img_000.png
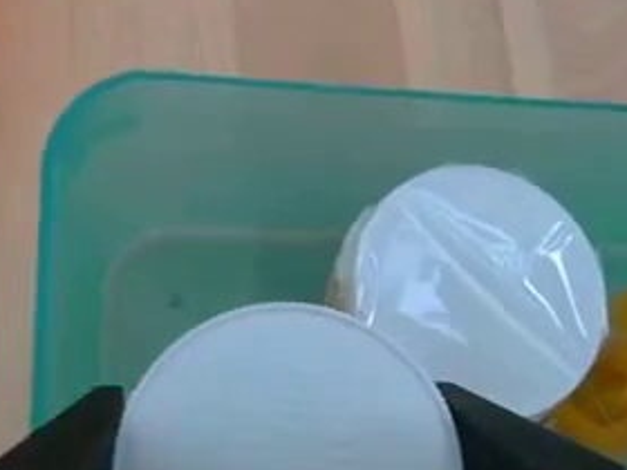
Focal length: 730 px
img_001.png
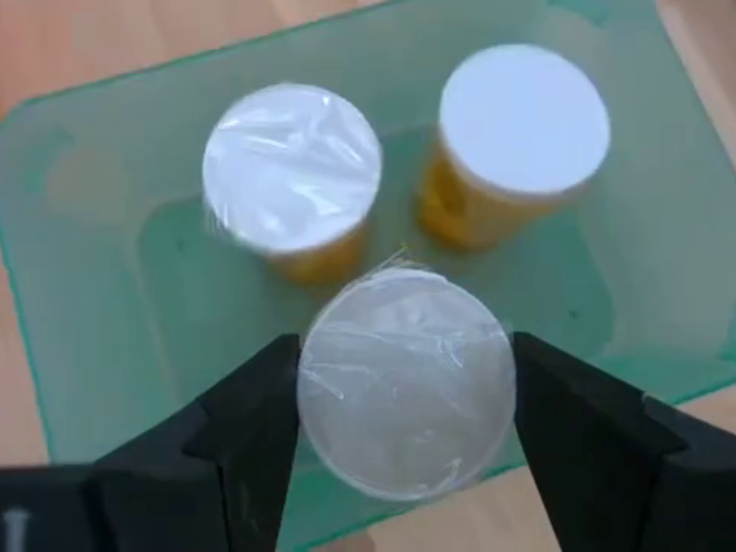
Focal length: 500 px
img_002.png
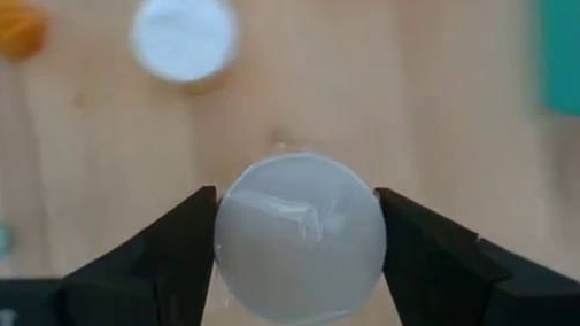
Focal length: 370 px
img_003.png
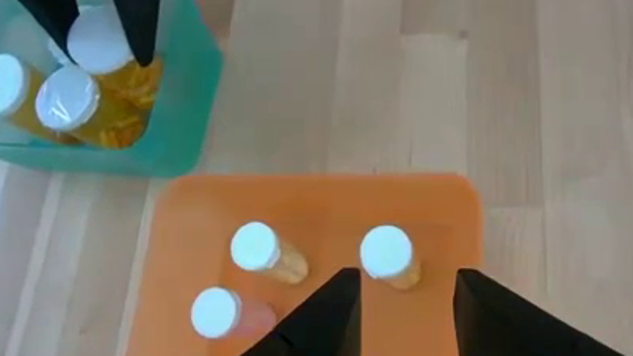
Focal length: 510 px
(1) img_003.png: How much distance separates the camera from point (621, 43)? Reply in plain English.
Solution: It's 32.2 centimeters away.
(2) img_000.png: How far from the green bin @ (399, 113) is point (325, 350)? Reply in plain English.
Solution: I'd say 6.5 centimeters.
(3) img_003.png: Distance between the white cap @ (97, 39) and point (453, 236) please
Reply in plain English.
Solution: Somewhere around 25.4 centimeters.
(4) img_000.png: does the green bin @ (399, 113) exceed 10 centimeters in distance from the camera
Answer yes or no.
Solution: yes
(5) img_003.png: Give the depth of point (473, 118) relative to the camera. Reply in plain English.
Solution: Close to 33.6 centimeters.
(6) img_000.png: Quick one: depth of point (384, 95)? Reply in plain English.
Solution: 14.0 centimeters or so.
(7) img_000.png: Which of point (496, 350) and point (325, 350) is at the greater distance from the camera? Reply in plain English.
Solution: Point (496, 350) is the more distant one.
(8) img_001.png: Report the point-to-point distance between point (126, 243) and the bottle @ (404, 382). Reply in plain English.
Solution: 13.7 centimeters
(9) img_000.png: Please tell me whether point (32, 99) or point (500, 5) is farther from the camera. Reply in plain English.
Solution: Point (500, 5) sits farther back.
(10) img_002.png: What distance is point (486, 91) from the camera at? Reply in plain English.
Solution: About 25.7 centimeters.
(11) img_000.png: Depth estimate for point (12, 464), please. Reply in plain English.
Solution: Approximately 7.3 centimeters.
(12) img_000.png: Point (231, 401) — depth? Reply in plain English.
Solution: Roughly 8.9 centimeters from the viewpoint.
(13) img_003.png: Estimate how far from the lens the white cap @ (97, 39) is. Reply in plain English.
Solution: 33.4 centimeters.
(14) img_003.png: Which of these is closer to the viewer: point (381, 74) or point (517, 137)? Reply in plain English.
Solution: Point (517, 137) is closest.
